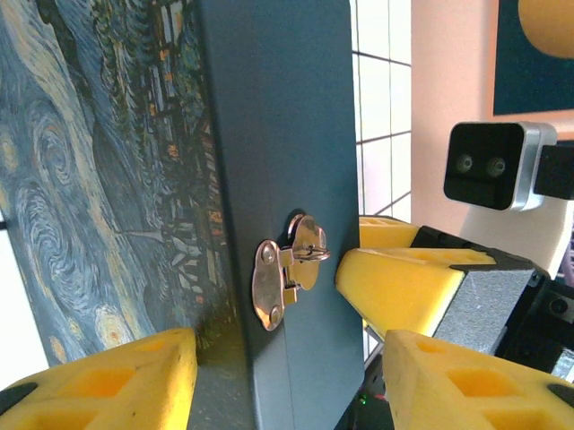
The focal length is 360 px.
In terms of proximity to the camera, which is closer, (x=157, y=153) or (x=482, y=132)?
(x=157, y=153)

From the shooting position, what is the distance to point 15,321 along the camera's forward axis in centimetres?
15.4

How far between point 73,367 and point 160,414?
0.065ft

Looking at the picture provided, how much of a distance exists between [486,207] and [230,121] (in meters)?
0.147

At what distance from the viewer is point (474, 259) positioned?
13.2 centimetres

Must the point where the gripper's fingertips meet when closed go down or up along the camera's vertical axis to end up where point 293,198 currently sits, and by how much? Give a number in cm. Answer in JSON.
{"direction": "up", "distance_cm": 3.9}

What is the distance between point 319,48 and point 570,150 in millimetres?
125

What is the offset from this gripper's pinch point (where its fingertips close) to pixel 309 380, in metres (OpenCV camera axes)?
(0.006, 0.017, 0.016)

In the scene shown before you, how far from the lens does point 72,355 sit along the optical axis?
147 mm

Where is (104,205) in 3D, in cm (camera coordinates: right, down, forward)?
(-5.2, -0.3, 10.2)

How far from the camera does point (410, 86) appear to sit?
1.806 feet

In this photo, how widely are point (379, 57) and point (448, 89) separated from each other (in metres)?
0.187

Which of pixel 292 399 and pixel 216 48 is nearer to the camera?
pixel 216 48

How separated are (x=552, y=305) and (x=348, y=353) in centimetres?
8.8

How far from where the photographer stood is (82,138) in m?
0.100

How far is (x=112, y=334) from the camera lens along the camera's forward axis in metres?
0.121

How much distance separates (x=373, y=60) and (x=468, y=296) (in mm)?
388

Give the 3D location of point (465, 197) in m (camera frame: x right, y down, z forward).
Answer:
(0.093, -0.010, 0.182)

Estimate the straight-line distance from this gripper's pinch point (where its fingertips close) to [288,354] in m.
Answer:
0.006

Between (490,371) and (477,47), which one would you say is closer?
(490,371)

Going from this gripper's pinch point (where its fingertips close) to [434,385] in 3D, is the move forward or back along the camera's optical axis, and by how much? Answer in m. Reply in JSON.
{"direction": "back", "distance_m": 0.030}

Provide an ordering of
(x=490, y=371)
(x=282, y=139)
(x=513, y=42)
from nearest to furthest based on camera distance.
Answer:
1. (x=490, y=371)
2. (x=282, y=139)
3. (x=513, y=42)

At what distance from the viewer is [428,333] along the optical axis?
0.374 feet

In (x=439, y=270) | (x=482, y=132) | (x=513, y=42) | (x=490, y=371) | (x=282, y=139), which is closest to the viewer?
(x=490, y=371)

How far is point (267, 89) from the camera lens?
0.282 feet

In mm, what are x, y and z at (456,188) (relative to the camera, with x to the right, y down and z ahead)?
(90, -15, 186)

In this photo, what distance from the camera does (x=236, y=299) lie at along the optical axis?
82 millimetres
